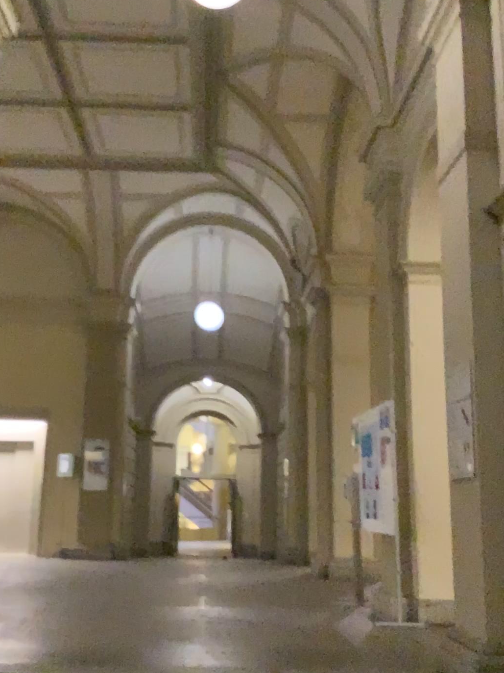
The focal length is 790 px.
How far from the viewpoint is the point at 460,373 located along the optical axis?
16.0 feet

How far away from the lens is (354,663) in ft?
14.7

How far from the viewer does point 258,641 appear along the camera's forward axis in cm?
491

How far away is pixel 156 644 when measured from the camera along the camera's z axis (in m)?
4.88

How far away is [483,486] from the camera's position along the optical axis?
449 cm

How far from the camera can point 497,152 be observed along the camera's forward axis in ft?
15.1

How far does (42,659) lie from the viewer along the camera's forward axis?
181 inches

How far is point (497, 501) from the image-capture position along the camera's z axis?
4.42 meters
